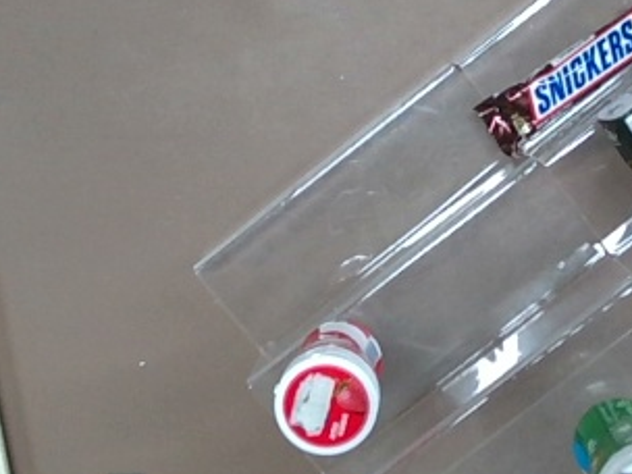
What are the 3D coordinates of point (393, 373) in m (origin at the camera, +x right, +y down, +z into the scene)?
(0.055, 0.096, 0.586)

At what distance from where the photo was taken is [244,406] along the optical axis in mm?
608

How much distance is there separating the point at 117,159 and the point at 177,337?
131 millimetres

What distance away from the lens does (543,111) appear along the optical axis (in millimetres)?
484

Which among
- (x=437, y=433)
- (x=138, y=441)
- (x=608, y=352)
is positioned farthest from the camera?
(x=138, y=441)

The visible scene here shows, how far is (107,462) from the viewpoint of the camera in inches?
25.29

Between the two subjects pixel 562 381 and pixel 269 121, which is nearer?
pixel 562 381

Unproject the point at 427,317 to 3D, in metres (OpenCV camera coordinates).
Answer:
(0.079, 0.057, 0.582)

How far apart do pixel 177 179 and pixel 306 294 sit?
119 mm

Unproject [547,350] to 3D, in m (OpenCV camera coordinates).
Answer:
(0.139, 0.069, 0.485)

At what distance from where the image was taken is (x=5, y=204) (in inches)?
23.96

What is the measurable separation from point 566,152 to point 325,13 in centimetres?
19.0

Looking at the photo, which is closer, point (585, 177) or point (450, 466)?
point (450, 466)

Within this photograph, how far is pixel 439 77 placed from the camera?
1.824 ft

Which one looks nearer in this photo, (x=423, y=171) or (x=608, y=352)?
(x=608, y=352)

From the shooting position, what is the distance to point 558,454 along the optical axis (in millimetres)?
488

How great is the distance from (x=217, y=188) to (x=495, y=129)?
0.201m

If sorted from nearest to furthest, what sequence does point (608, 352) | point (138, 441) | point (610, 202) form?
point (608, 352), point (610, 202), point (138, 441)

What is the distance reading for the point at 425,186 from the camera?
566 millimetres

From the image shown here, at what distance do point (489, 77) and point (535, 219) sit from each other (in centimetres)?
10.3

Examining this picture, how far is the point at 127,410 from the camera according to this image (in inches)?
24.33

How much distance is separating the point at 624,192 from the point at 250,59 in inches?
10.88

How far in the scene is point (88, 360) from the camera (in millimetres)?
617
